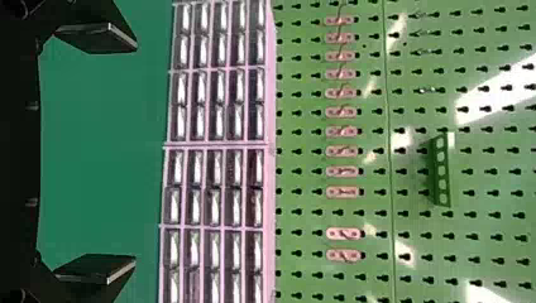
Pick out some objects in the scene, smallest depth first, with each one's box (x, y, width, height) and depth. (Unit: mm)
1. pink drawer organizer: [159, 0, 117, 303], 536 mm
2. green metal bracket: [431, 133, 24, 74], 617 mm
3. green pegboard: [273, 0, 263, 303], 631 mm
4. pink pegboard hook: [326, 227, 37, 13], 655 mm

